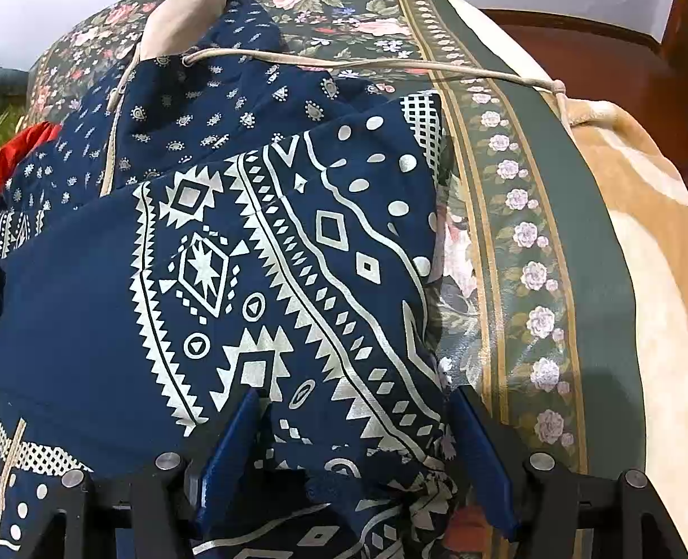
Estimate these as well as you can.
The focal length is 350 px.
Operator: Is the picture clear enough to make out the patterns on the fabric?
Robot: Yes, the lighting is bright enough and the fabric patterns are easy to see.
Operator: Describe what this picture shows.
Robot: A navy garment with white geometric patterns lies on a floral-covered surface, with two dark gripper fingers at the bottom of the view and what looks like a hand at the top.
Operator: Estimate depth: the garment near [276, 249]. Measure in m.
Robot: 0.134 metres
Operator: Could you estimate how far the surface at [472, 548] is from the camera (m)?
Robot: 0.084 metres
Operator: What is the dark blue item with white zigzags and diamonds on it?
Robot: It is a patterned piece of cloth that looks like a garment.
